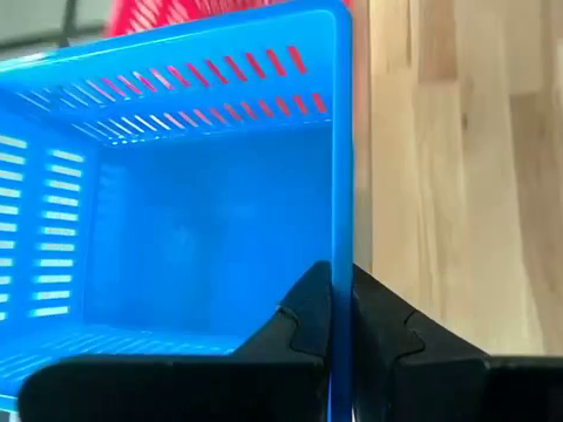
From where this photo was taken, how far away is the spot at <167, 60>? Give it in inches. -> 5.9 in
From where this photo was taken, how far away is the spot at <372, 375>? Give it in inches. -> 2.8 in
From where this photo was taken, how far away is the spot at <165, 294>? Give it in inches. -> 7.6 in
